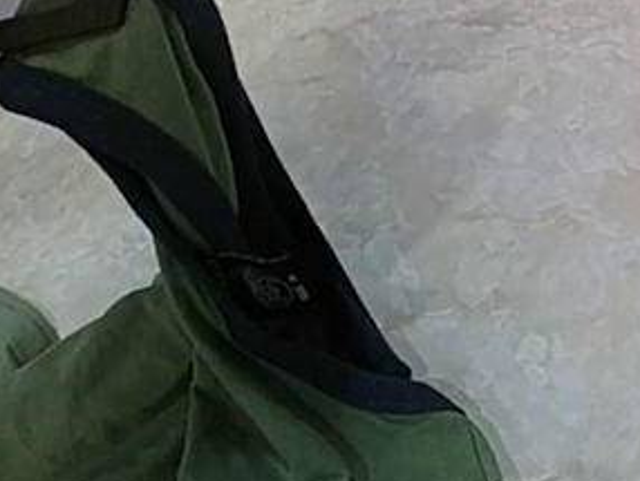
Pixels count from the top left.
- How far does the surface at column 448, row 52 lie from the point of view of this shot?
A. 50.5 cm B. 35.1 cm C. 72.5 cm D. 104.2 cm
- A
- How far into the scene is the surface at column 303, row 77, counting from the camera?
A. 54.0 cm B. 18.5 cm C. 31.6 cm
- A
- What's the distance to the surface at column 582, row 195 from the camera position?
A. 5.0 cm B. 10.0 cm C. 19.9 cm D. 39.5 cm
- D
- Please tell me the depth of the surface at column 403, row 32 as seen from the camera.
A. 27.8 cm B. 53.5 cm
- B
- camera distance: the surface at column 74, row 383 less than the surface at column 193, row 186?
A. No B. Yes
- A
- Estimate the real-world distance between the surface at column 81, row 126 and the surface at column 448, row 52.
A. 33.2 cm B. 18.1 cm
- A
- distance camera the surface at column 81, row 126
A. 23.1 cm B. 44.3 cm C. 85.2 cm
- A
